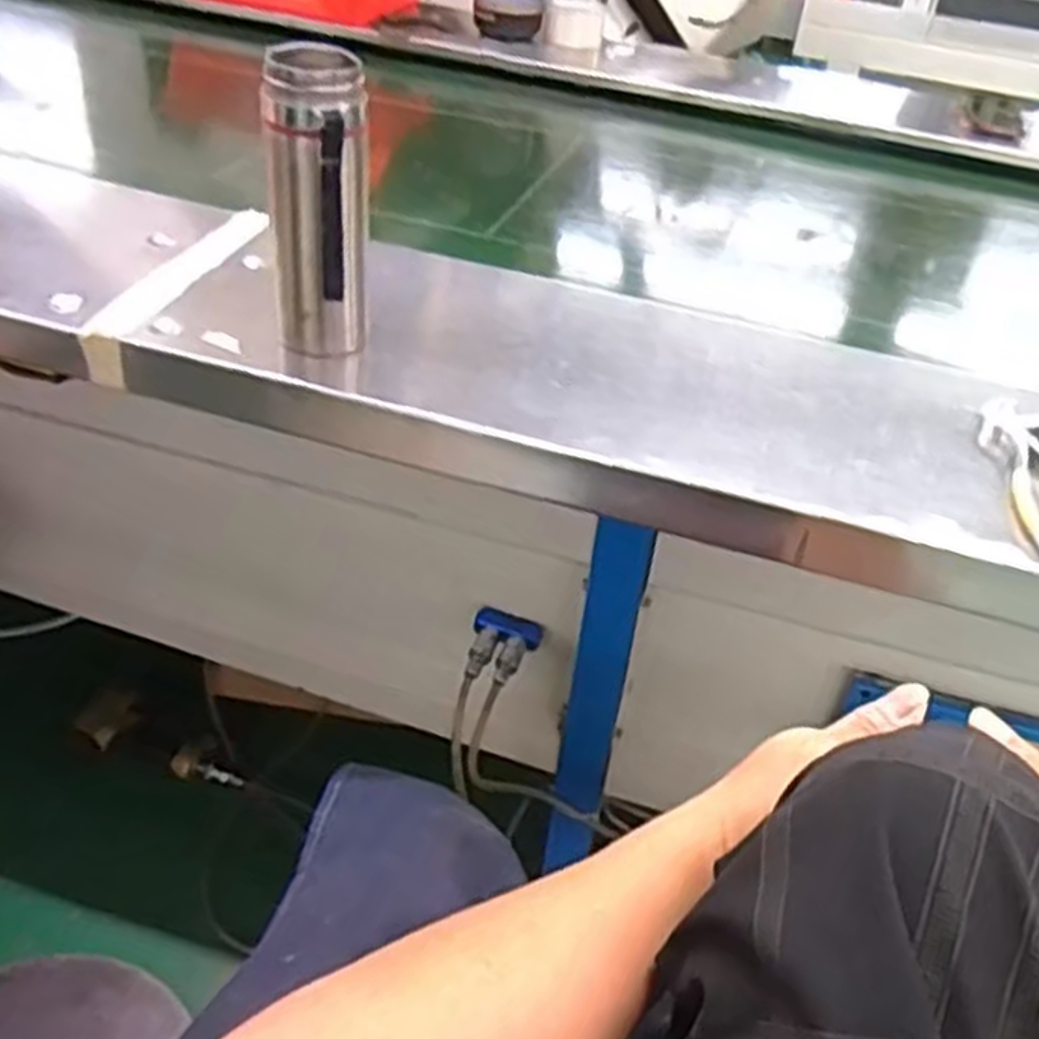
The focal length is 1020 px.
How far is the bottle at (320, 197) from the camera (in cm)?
71.4
